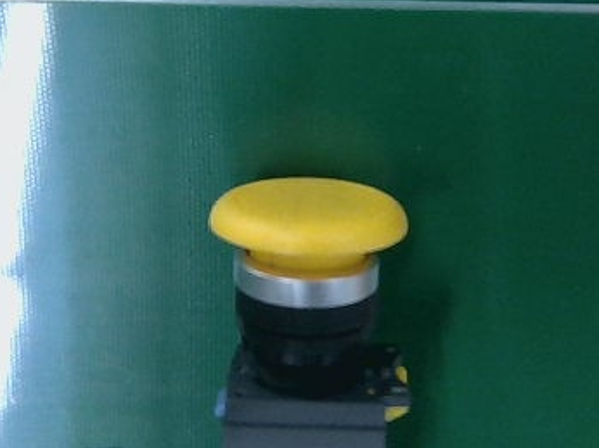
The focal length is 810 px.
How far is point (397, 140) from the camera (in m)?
0.172
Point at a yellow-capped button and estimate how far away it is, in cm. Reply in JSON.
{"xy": [314, 229], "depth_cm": 15.3}
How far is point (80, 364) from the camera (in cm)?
18.3
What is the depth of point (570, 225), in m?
0.175
